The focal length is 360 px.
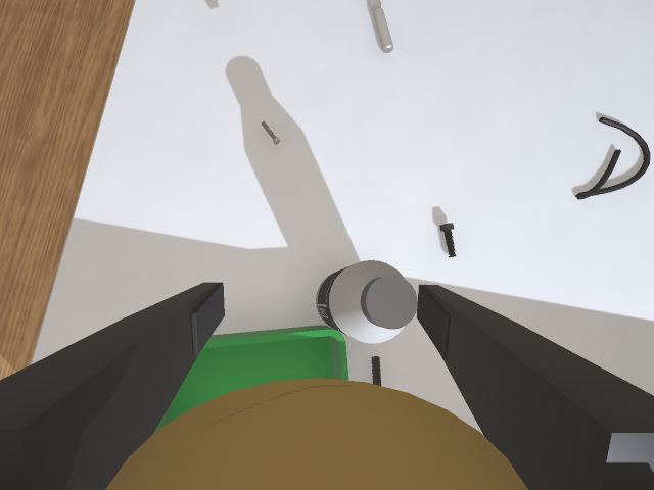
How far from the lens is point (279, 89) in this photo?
0.35 m

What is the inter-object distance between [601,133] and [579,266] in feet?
0.51

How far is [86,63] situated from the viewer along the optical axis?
3.610 ft

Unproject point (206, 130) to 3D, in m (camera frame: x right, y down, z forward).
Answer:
(-0.111, -0.106, 0.335)

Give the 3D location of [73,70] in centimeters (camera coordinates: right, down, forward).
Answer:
(-76.2, -52.3, 109.2)

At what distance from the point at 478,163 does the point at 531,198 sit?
0.07 m

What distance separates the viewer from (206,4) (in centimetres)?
35.3

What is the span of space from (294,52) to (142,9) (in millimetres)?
146

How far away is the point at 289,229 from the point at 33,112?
1.16 m

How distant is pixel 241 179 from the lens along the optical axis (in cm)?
33.3

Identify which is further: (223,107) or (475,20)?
(475,20)

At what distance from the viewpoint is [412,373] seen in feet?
1.08

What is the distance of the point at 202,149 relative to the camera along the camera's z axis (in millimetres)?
332

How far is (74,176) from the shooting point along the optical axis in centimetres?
104.9

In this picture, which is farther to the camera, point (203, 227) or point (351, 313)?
point (203, 227)

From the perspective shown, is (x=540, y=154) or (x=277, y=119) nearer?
(x=277, y=119)

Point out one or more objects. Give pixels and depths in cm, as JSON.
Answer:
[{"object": "bottle", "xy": [371, 301], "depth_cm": 20.1}, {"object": "bolt", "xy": [449, 238], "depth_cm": 34.6}]

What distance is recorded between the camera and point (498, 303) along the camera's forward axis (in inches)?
13.89
